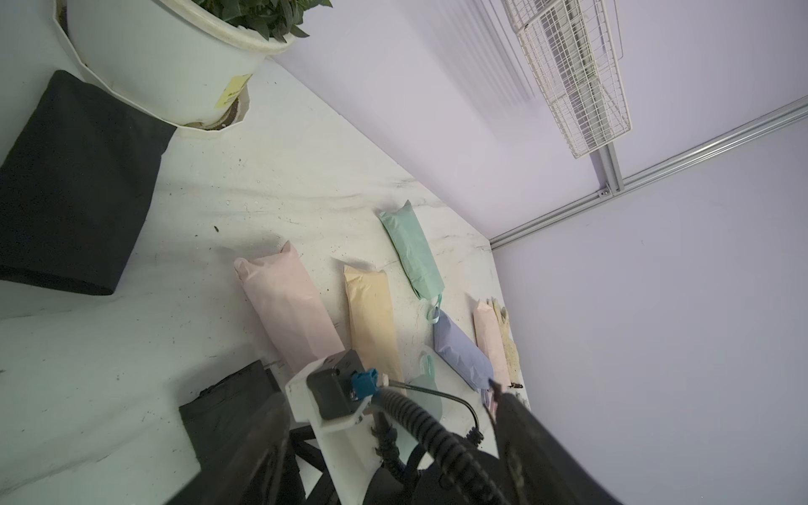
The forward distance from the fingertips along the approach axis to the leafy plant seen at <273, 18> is 242 mm.
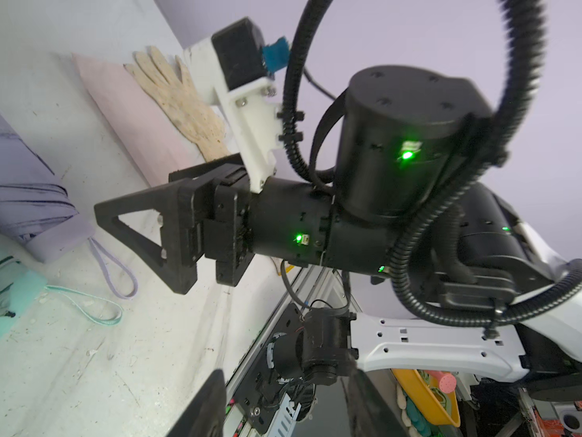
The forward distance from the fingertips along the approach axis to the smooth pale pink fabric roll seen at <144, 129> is 319 mm.
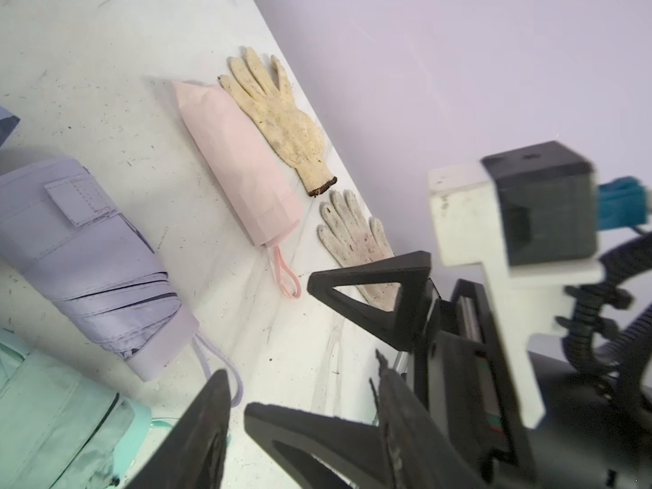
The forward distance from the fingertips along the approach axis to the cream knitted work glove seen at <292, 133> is 382 mm.
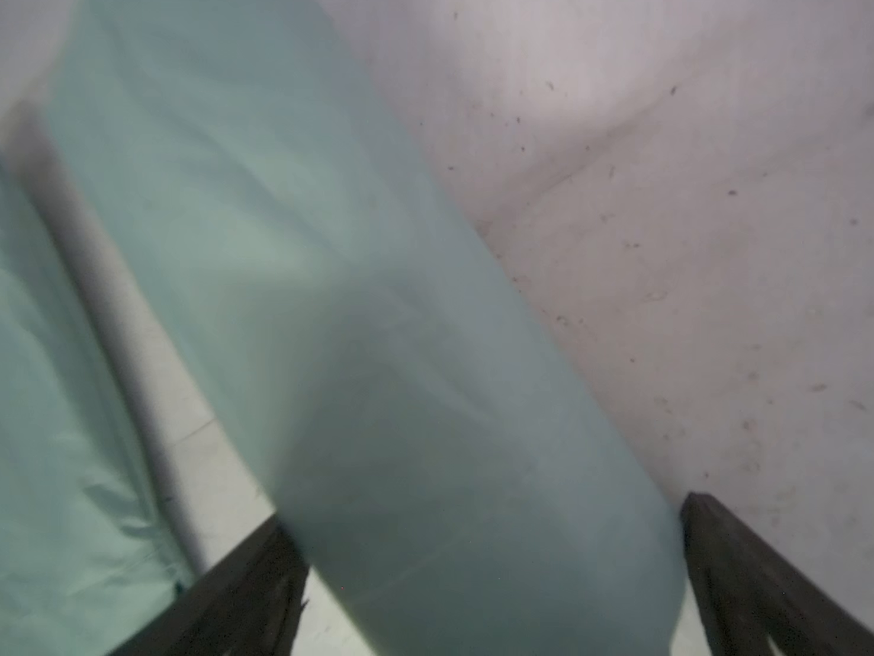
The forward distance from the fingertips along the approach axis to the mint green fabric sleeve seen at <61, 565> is 13 mm.
